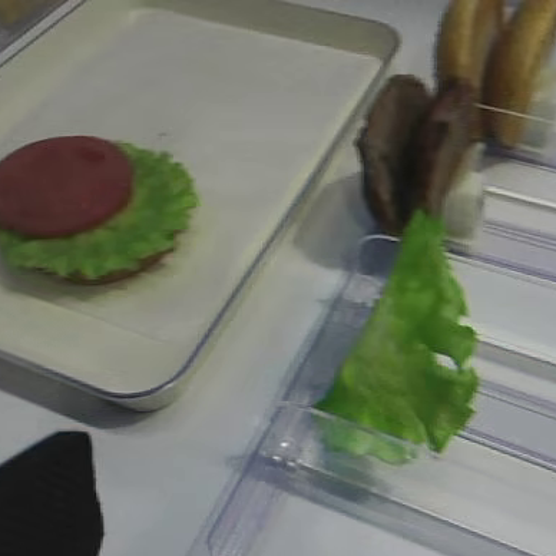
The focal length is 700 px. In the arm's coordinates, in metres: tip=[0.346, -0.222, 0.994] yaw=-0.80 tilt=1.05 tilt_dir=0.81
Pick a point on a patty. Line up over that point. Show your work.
Patty: pixel (56, 187)
Where the gripper would land: below the picture
Error right in the picture ≈ -0.183 m
Error up in the picture ≈ 0.257 m
Picture right, in the arm's axes = (cos(yaw), sin(yaw)) = (cos(-0.80), sin(-0.80)) = (0.697, -0.717)
Picture up, in the arm's axes = (-sin(yaw), cos(yaw)) = (0.717, 0.697)
Move = error right × picture right + error up × picture up = -0.183 × (0.697, -0.717) + 0.257 × (0.717, 0.697) = (0.057, 0.310) m
Goal = tip + move = (0.346, -0.222) + (0.057, 0.310) = (0.403, 0.088) m
Distance to move = √(0.057² + 0.310²) = 0.315 m
Already lined up (within 0.02 m)? 0.315 ≥ 0.02, so no
